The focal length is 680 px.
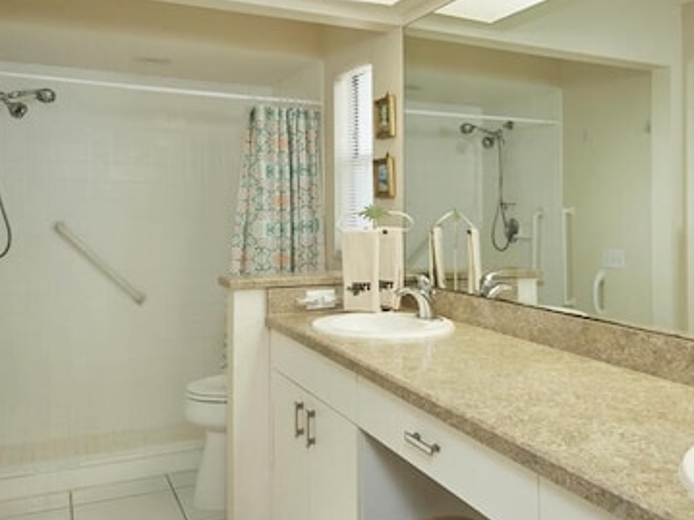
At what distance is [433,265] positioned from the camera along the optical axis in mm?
2586

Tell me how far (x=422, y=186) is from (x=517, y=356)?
3.43ft

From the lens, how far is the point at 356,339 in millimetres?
1931

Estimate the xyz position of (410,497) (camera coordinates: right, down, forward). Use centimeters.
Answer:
(18, 66, 183)

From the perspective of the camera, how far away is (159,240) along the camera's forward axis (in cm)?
383

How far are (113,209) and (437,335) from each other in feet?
7.66

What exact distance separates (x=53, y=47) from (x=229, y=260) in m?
1.34

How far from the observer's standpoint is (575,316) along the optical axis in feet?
5.85

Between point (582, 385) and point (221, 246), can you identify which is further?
point (221, 246)

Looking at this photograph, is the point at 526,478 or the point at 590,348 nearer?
the point at 526,478

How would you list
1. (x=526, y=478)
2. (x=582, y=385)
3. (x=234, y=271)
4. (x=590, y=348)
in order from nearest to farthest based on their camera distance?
(x=526, y=478)
(x=582, y=385)
(x=590, y=348)
(x=234, y=271)

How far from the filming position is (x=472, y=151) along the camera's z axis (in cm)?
237

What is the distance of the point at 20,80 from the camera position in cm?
357

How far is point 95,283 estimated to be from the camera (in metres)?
3.72

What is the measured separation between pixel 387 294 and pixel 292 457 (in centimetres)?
69

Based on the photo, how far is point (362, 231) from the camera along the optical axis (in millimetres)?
2460

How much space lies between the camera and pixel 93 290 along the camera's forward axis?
12.2ft

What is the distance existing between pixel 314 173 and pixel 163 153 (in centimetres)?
104

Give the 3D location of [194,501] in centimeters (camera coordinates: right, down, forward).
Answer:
(-68, 108, 301)

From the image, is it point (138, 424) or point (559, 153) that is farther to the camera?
point (138, 424)

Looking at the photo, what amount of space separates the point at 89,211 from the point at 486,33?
2346 mm

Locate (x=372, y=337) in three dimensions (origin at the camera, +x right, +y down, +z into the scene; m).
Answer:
(0.07, 0.22, 1.92)

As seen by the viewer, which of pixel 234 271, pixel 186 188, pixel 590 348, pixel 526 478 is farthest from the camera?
pixel 186 188
